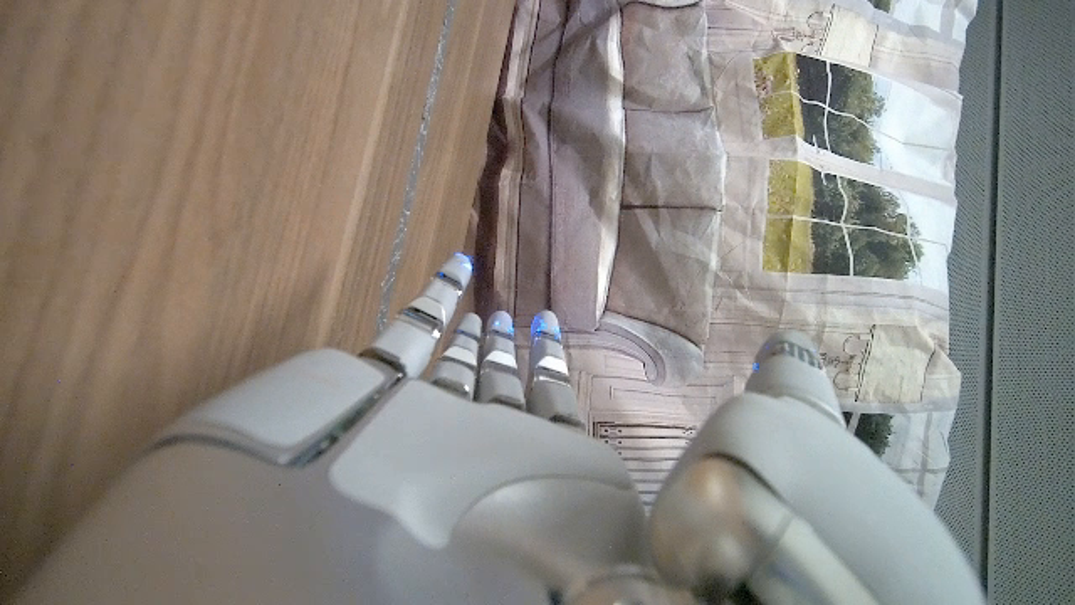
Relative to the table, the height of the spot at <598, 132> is 17 centimetres.
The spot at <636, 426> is 28 centimetres above the table.
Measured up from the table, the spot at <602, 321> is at 22 centimetres.
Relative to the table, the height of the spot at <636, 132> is 23 centimetres.
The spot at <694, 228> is 33 centimetres above the table.
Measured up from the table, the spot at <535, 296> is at 12 centimetres.
